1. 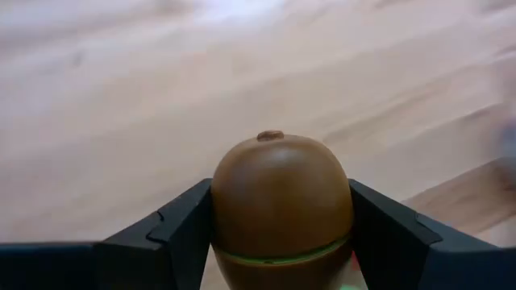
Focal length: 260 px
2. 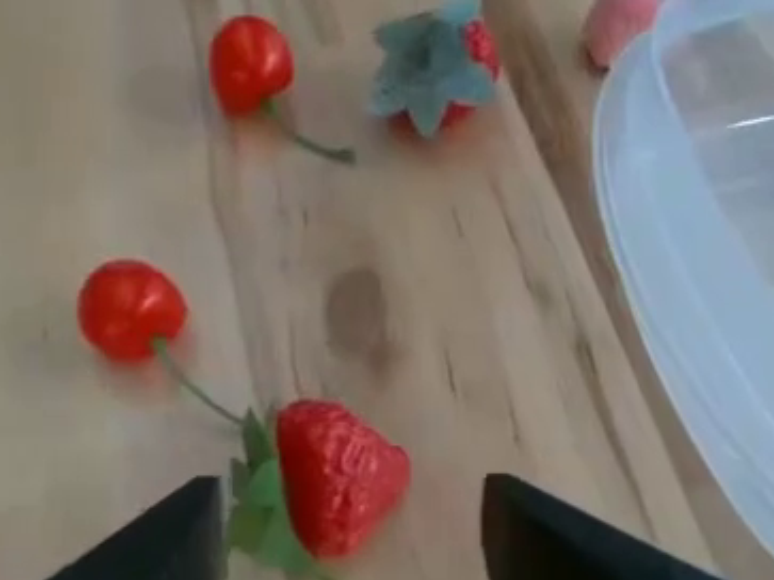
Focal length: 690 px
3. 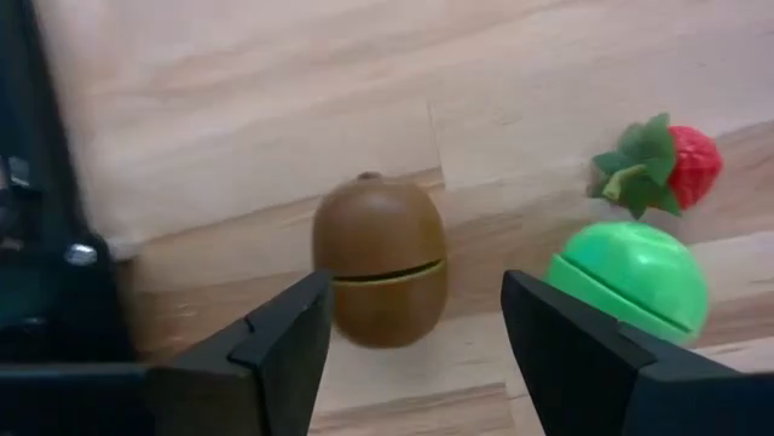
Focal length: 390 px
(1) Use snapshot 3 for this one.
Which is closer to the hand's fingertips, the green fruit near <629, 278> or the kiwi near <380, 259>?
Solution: The kiwi
